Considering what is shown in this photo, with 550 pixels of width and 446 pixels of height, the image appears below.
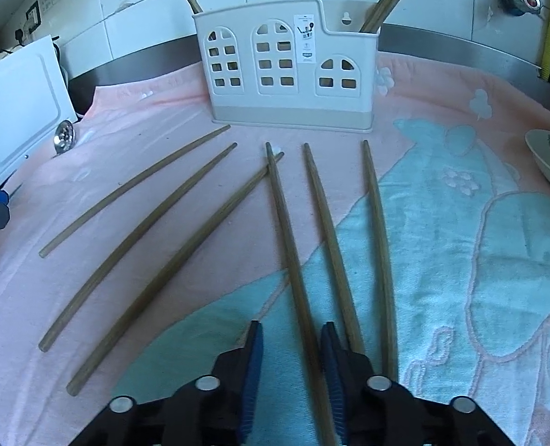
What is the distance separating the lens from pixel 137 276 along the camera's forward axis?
0.162 m

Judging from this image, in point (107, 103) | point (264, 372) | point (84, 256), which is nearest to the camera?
point (264, 372)

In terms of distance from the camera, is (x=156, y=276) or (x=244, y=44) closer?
(x=156, y=276)

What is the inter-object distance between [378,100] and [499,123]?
17.3cm

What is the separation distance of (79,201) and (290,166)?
0.216 meters

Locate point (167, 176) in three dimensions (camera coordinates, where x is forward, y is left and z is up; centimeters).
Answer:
(24.9, 9.9, 4.5)

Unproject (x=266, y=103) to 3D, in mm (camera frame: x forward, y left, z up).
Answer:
(292, 10, 130)

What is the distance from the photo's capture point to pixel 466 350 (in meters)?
0.104

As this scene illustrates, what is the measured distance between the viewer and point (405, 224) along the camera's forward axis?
17.0 centimetres

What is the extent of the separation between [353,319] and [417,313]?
0.034 meters

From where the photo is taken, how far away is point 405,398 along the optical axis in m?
0.060

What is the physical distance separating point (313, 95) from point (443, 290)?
0.724ft

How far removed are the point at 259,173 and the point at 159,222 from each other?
0.086m

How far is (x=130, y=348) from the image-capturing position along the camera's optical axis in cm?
12.6

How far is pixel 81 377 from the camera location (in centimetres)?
11.2

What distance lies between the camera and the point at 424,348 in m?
0.109

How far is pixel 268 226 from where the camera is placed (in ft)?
0.597

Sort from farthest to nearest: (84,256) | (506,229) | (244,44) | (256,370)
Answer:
(244,44), (84,256), (506,229), (256,370)

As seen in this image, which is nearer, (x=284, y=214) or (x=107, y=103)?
(x=284, y=214)

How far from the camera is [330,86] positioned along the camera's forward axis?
257mm

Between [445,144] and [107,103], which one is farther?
[107,103]

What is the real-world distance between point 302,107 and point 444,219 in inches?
7.14

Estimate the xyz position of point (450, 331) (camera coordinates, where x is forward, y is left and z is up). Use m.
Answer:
(0.112, -0.085, -0.051)
